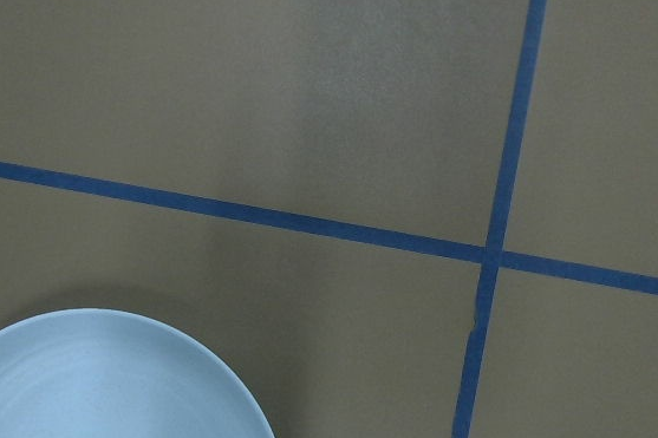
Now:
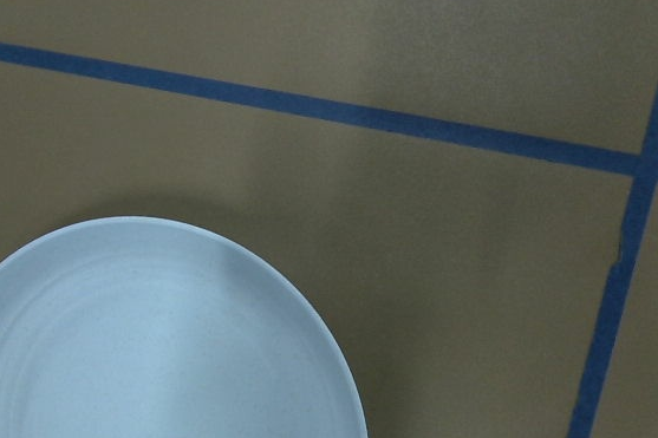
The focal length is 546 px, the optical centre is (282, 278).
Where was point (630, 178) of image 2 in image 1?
[479, 265]
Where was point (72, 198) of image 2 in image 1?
[29, 289]
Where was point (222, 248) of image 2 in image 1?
[163, 332]
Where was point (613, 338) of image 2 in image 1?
[475, 389]
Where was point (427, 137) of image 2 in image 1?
[326, 235]
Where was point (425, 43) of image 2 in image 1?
[321, 161]
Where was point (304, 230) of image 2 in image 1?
[231, 311]
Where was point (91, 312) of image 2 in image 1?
[48, 388]
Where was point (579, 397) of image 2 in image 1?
[453, 437]
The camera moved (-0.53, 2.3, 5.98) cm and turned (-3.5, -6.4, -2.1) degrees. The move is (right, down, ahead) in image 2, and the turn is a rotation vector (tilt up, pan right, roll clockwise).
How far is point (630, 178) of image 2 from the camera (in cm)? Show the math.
In image 1: (479, 265)
Lens distortion: small
Corrected for the turn = (479, 265) rotated by (3.5, 6.4, 2.1) degrees = (553, 239)
Parallax in x = 553 - 630 = -77 px
Pixels from centre = 553 - 282 = 271 px
Depth = (focal length · move right - pixels from centre · move ahead) / parallax = (546 · (-0.53) - 271 · 5.98) / (-77) = (-289.38 - 1620.58) / (-77) = -1909.96 / (-77) = 24.8 cm
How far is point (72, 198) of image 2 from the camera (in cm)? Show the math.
In image 1: (29, 289)
Lens distortion: small
Corrected for the turn = (29, 289) rotated by (3.5, 6.4, 2.1) degrees = (100, 248)
Parallax in y = 248 - 198 = 50 px
Pixels from centre = 248 - 278 = -30 px
Depth = (focal length · move down - pixels from centre · move ahead) / parallax = (546 · 2.3 - (-30) · 5.98) / 50 = (1255.8 - (-179.4)) / 50 = 1435.2 / 50 = 28.7 cm
